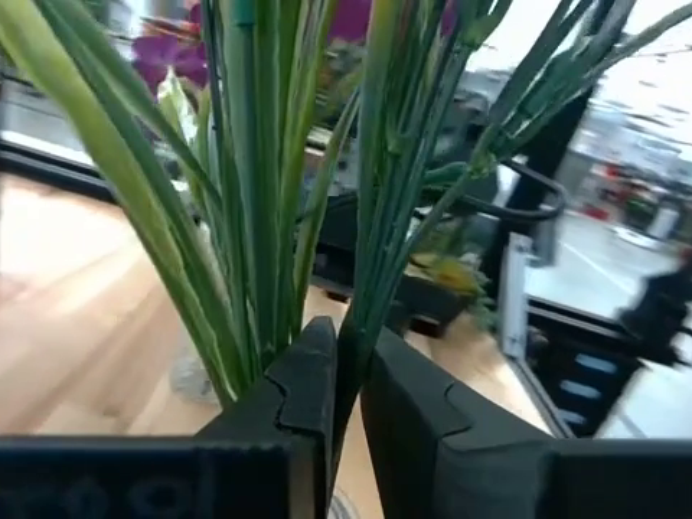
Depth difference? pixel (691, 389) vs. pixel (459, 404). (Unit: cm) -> 233.2 cm
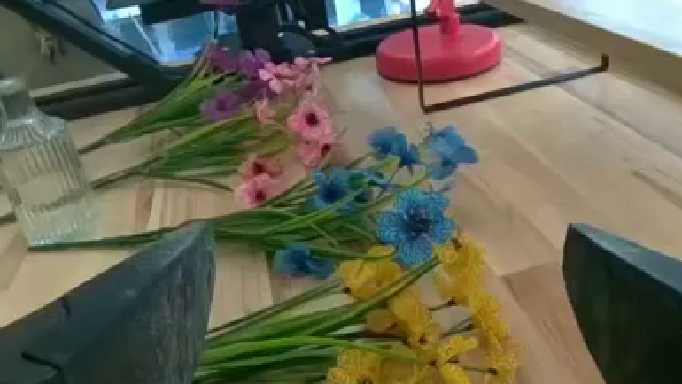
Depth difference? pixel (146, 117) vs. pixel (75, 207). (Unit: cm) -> 12.6 cm
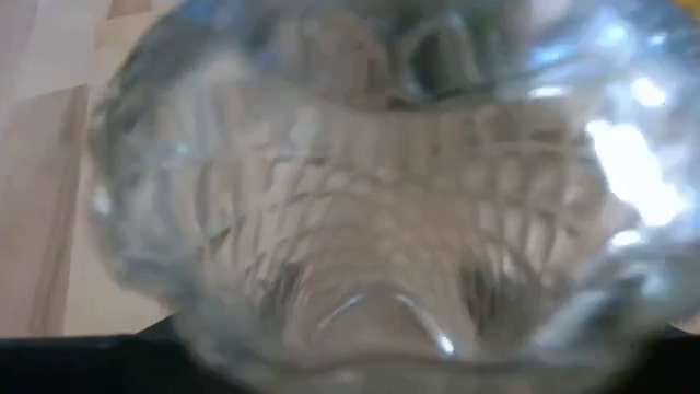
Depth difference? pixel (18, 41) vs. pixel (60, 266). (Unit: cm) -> 5.9 cm
